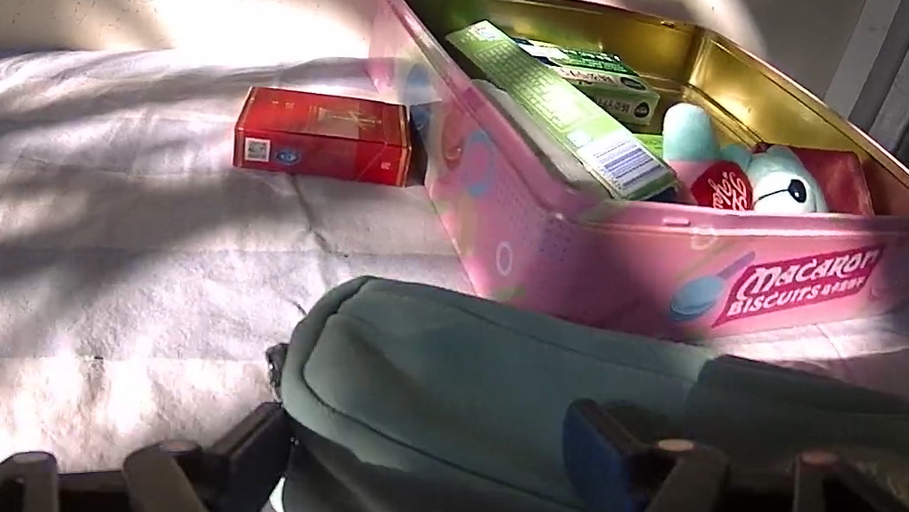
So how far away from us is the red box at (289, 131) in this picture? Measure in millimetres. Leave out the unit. 324
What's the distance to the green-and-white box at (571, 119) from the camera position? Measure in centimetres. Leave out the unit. 33
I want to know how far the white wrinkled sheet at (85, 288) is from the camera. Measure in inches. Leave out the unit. 10
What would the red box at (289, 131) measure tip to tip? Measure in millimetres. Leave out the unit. 89
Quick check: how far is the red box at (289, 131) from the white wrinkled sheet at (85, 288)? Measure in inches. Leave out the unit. 5
